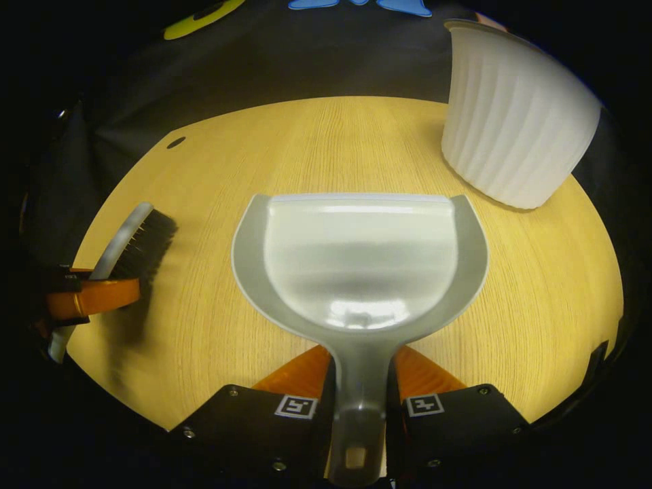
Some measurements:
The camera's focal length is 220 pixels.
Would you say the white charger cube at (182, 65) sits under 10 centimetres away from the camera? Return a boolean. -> not in frame
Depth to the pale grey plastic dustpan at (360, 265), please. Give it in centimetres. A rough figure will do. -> 16 centimetres
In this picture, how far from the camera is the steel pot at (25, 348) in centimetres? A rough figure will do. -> no steel pot in this image
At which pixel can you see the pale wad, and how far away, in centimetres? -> no pale wad in this image
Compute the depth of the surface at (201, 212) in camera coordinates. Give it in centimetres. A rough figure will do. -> 23 centimetres
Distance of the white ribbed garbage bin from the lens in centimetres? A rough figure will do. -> 10 centimetres
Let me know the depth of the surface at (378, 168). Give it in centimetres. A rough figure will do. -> 23 centimetres
